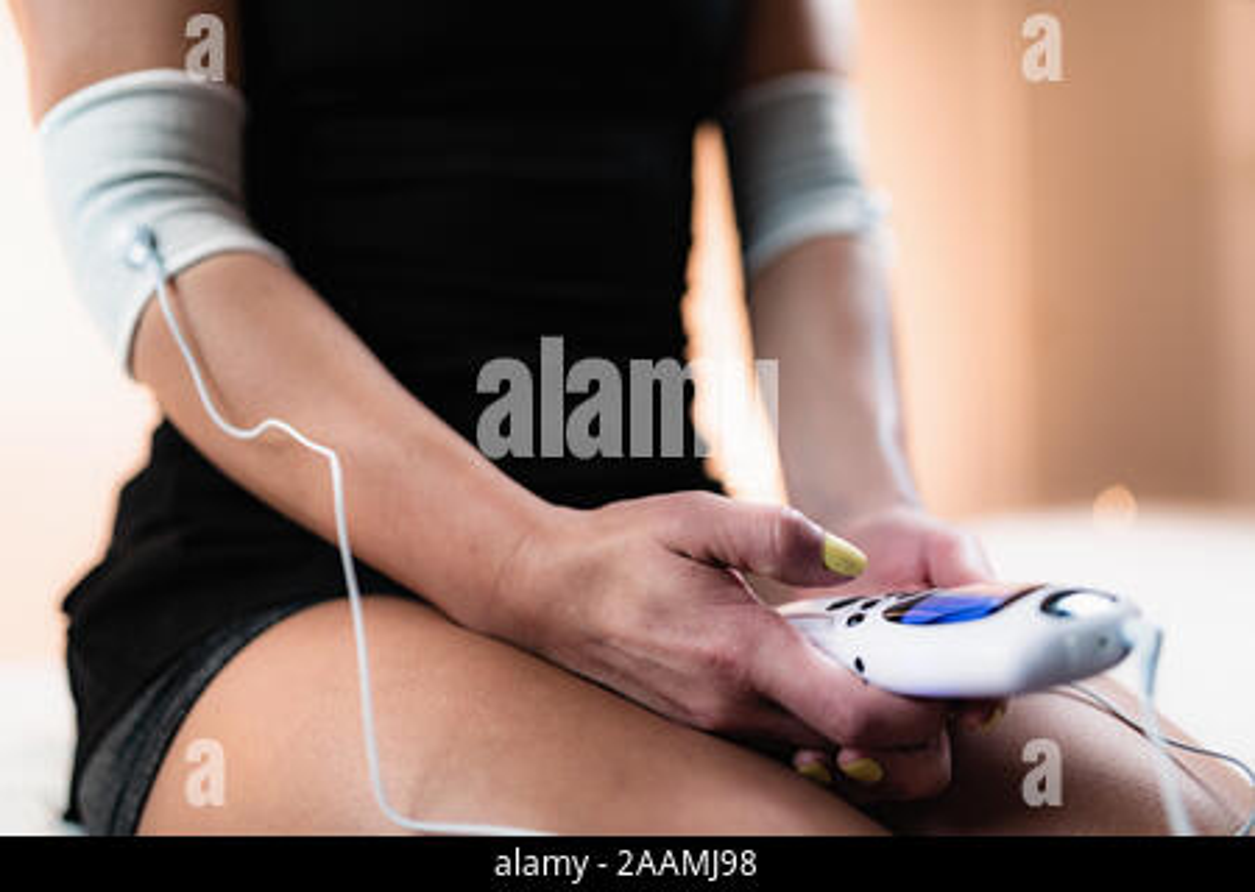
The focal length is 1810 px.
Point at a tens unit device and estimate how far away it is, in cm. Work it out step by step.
Location: (971, 636)
Endpoints: (807, 636), (1130, 639)
Apparent size = sqrt((1130 - 807)^2 + (639 - 636)^2) = 323 px
Actual size ≈ 11.9 cm
Depth = focal length * actual size / apparent size = 1810 * 11.9 / 323 = 66.7 cm
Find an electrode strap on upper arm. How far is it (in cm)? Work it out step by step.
Location: (143, 185)
Endpoints: (112, 349), (174, 71)
Apparent size = sqrt((174 - 112)^2 + (349 - 71)^2) = 285 px
Actual size ≈ 13.2 cm
Depth = focal length * actual size / apparent size = 1810 * 13.2 / 285 = 83.8 cm
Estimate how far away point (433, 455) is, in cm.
77.6
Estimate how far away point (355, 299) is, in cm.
89.2
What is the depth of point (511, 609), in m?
0.750
